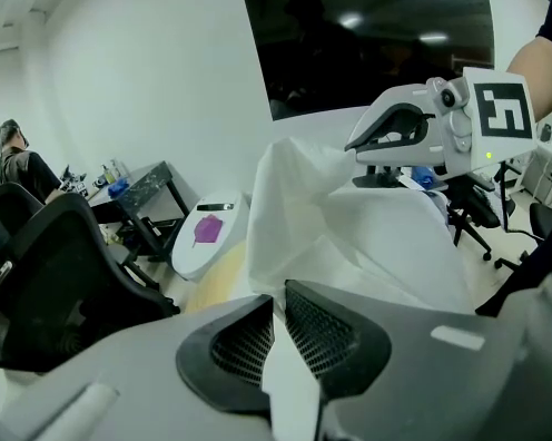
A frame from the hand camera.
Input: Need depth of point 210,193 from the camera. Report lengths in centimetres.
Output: 126.7 centimetres
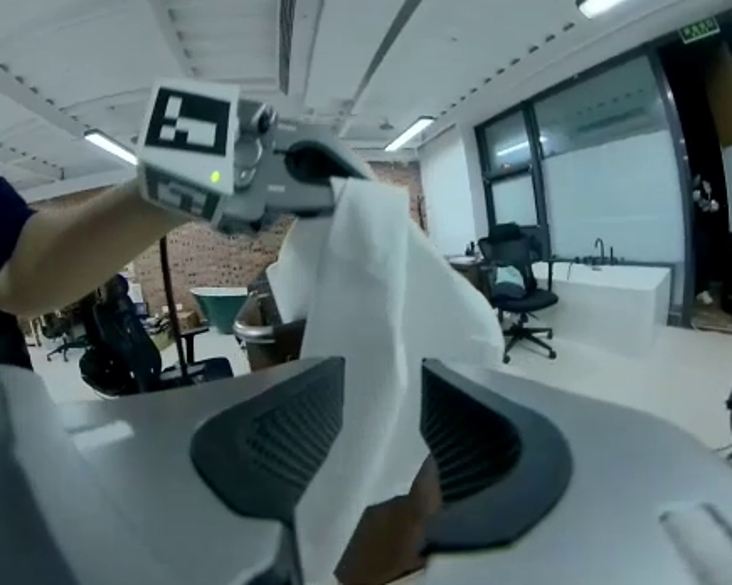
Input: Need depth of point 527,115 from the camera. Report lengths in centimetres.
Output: 229.3 centimetres
